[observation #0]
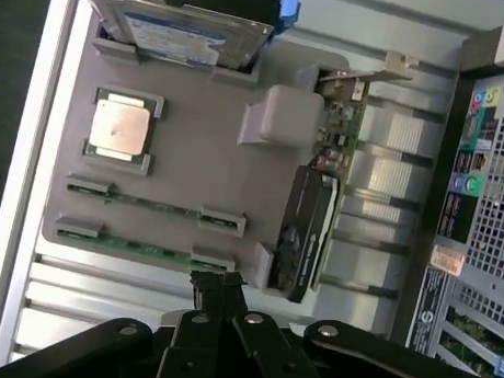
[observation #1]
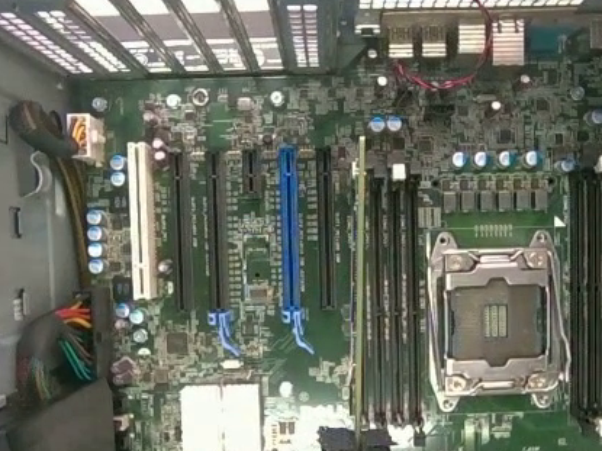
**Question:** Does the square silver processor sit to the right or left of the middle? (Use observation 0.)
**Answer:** left

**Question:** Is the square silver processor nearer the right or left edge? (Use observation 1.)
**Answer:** right

